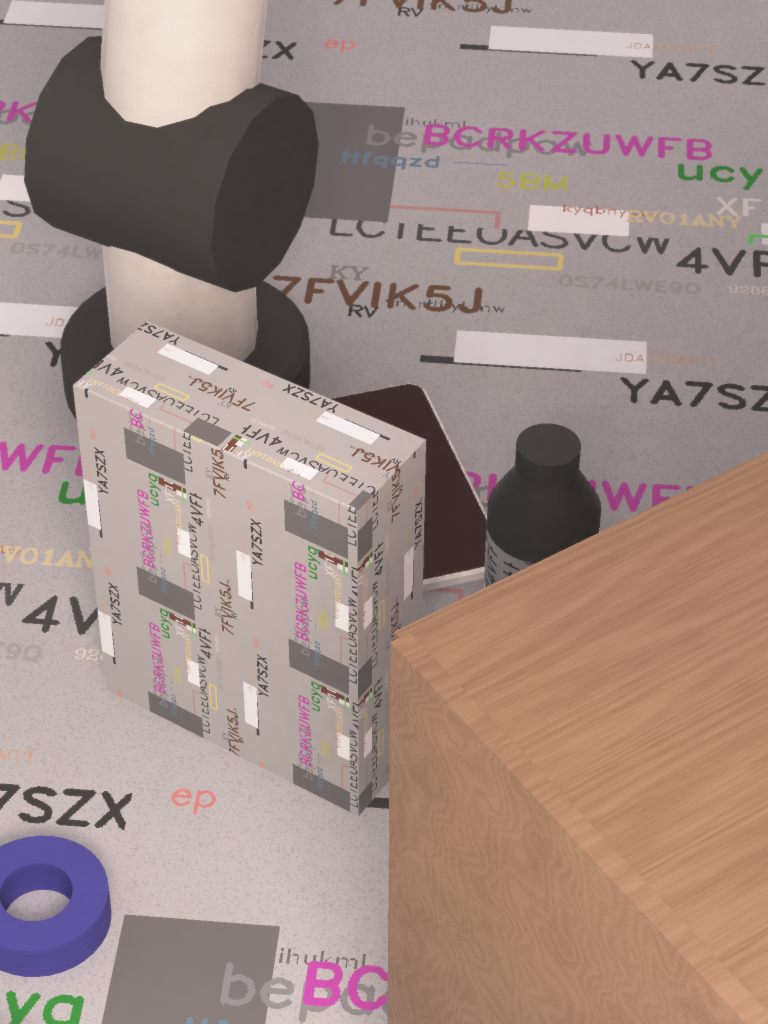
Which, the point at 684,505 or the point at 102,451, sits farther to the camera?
the point at 102,451

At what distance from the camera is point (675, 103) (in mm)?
1552

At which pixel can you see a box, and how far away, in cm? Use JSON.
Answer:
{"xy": [251, 557], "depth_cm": 104.6}

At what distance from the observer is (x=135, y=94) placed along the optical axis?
1.188 metres

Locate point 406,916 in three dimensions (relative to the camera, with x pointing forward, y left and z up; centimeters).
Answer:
(84.2, -0.8, -14.1)

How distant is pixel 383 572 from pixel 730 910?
37.3 centimetres

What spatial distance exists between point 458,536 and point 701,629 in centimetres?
48.4

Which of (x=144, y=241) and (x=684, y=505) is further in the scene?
(x=144, y=241)

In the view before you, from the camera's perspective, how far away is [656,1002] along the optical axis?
69.9 centimetres

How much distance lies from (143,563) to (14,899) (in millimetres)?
161

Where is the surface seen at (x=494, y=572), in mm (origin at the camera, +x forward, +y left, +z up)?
(1157, -53, -29)

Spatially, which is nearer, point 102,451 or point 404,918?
point 404,918

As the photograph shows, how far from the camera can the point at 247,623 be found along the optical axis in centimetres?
107.7

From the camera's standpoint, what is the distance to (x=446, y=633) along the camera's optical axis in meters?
0.765

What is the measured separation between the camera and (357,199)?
147.4 centimetres

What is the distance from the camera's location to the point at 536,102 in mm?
1552

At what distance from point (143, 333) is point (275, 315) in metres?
0.272

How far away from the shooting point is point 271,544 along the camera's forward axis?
1033 mm
